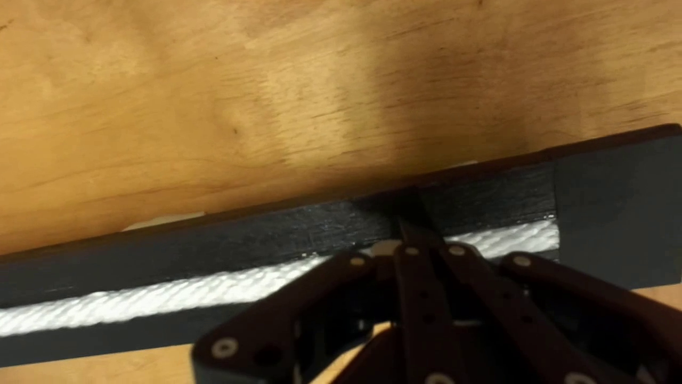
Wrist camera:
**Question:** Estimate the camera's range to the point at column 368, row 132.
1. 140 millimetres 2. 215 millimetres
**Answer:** 2

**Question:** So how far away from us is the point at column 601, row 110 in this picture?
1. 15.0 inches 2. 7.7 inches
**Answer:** 2

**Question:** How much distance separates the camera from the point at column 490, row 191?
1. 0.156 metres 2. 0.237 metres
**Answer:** 1

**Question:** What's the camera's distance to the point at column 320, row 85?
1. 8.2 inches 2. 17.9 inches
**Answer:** 1

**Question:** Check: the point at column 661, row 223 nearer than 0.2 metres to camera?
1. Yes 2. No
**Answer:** 1

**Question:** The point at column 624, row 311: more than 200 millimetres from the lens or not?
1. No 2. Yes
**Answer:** 1

